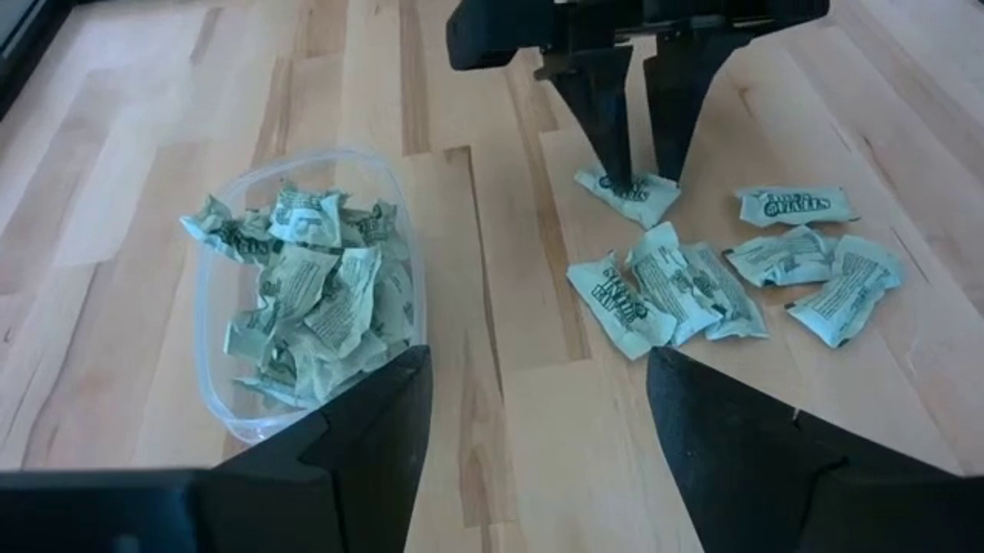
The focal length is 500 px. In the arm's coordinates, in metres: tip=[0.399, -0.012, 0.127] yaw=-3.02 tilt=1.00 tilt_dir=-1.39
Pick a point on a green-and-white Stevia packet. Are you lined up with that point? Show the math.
Green-and-white Stevia packet: at (794, 206)
Spot straight below the gripper: (552, 501)
Gap right in the picture ≈ 0.135 m
Gap up in the picture ≈ 0.136 m
Picture right, in the arm's axes = (cos(yaw), sin(yaw)) = (cos(-3.02), sin(-3.02)) = (-0.993, -0.121)
Picture up, in the arm's axes = (-sin(yaw), cos(yaw)) = (0.121, -0.993)
Move = gap right × picture right + gap up × picture up = 0.135 × (-0.993, -0.121) + 0.136 × (0.121, -0.993) = (-0.118, -0.151) m
Target = tip + move = (0.399, -0.012) + (-0.118, -0.151) = (0.281, -0.163) m
Length of the move = √((-0.118)² + (-0.151)²) = 0.192 m
Lined up (within 0.02 m)? 0.192 ≥ 0.02, so no
